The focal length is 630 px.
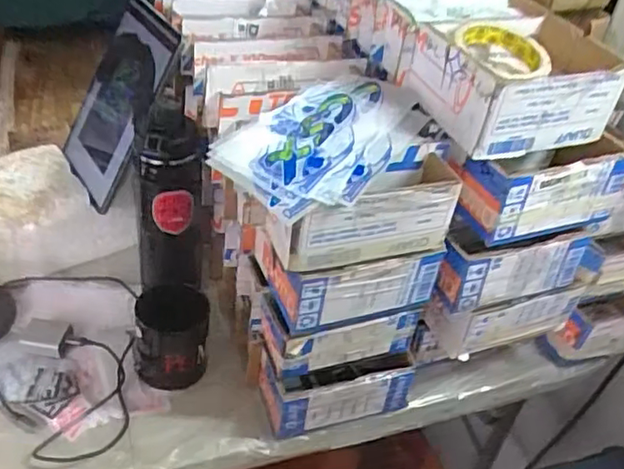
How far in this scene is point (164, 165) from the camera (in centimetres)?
69.2

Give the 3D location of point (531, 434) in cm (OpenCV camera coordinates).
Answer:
(36.8, 33.5, 104.8)

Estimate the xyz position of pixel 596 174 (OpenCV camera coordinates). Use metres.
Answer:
(0.268, -0.056, 0.589)

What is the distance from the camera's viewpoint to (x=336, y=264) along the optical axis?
53.8cm

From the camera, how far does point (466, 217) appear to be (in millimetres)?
630

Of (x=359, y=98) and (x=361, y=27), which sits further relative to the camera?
(x=361, y=27)

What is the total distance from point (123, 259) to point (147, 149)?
272 millimetres

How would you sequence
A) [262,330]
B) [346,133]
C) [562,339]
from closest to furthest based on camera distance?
1. [346,133]
2. [262,330]
3. [562,339]

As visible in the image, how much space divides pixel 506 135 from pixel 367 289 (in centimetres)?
18.5

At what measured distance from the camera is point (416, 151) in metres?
0.557

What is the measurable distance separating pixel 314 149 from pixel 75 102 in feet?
2.791

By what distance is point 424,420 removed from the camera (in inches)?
29.55

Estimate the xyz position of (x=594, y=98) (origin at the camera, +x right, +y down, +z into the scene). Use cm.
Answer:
(25.5, -12.3, 56.3)

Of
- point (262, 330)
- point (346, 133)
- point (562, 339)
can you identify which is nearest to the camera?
point (346, 133)

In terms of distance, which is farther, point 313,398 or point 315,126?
point 313,398

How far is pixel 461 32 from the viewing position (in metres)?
0.610

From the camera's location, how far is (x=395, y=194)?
0.507m

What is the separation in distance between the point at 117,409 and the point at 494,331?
425mm

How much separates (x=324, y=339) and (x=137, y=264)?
0.376m

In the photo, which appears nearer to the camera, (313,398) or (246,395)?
(313,398)

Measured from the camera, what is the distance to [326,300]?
1.866 feet

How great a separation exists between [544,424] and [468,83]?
0.715 meters

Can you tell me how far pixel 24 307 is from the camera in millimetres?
799
